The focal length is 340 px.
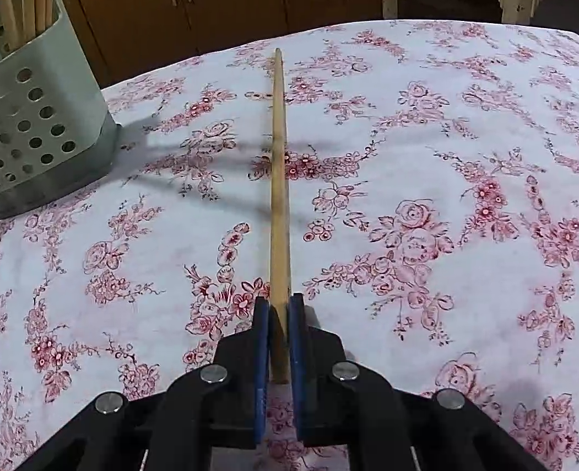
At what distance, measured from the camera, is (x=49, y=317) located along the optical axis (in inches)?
5.60

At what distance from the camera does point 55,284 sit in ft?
0.507

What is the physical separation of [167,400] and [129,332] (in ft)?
0.259

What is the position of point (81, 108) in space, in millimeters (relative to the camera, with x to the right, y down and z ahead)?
(-129, -78, 172)

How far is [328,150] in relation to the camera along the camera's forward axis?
18.8 centimetres

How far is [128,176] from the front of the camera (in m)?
0.199

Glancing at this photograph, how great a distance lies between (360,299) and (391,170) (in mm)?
77

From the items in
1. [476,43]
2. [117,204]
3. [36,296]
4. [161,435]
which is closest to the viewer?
[161,435]

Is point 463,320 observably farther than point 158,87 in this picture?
No

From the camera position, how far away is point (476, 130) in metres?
0.187

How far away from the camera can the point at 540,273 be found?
0.411 ft

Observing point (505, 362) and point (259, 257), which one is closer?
point (505, 362)

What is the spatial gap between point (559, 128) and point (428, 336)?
195mm

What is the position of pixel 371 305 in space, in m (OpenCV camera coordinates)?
(0.032, 0.028, 0.131)

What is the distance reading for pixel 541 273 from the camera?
0.411 ft

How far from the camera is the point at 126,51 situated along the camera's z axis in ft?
3.611

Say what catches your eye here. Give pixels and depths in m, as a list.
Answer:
- grey-green perforated utensil holder [10, 128]: 0.148 m

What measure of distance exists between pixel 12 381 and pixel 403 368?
0.618 feet
